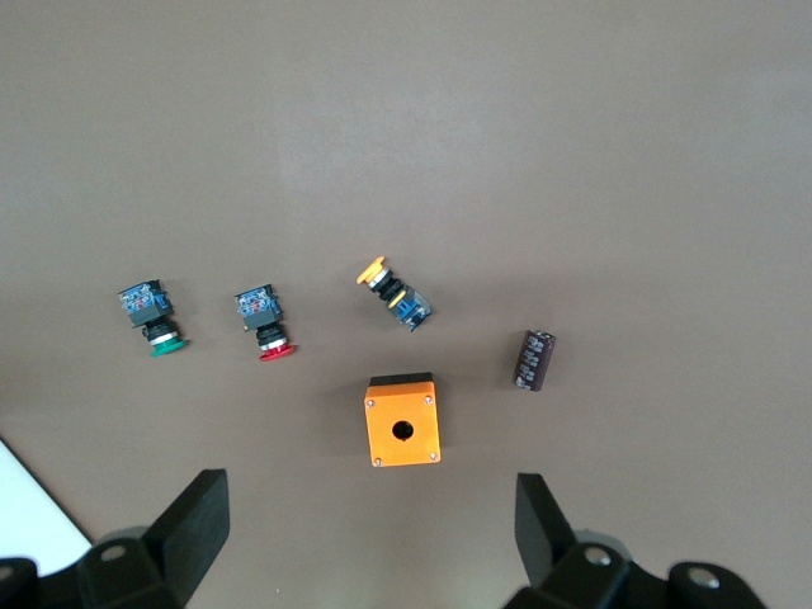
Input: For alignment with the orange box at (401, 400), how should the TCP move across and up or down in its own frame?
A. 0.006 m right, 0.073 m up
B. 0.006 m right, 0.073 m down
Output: B. 0.006 m right, 0.073 m down
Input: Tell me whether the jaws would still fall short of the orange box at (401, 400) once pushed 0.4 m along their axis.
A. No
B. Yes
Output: A. No
